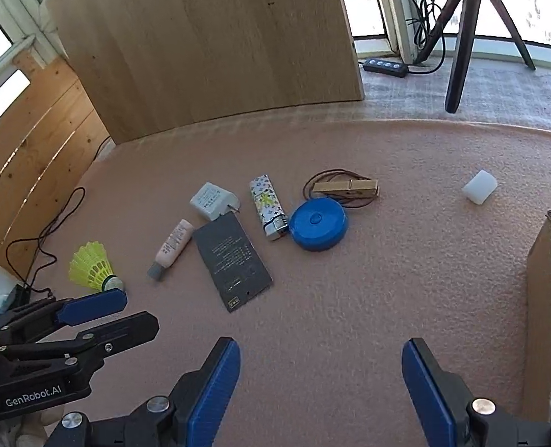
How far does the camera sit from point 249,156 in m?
0.387

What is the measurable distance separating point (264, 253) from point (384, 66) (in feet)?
1.034

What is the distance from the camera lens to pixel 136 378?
266 mm

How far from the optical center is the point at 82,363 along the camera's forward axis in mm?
124

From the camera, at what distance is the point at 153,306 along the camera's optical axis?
1.013 feet

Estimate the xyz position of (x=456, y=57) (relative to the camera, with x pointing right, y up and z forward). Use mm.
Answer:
(190, 193, 271)

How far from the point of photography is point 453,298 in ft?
0.634

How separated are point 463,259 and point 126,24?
1.875ft

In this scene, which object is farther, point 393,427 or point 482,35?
point 482,35

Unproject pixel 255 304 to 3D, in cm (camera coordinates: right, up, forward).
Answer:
(-1.8, -6.8, 26.0)

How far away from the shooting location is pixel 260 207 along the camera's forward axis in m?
0.309

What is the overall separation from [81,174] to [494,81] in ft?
2.700

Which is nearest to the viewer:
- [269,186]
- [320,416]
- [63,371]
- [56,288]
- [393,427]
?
[63,371]

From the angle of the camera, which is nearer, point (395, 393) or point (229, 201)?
point (395, 393)

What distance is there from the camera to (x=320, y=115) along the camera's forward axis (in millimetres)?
386

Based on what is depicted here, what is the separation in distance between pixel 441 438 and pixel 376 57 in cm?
49.8

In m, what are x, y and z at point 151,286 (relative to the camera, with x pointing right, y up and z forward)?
(-0.140, -0.066, 0.327)

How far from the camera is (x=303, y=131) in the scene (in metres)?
0.373

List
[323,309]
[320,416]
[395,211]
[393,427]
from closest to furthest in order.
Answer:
[393,427] < [320,416] < [323,309] < [395,211]

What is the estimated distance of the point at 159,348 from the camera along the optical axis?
0.275 m

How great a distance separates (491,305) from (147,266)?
1.148 ft

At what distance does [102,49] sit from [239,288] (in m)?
0.524

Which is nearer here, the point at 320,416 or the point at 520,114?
the point at 320,416
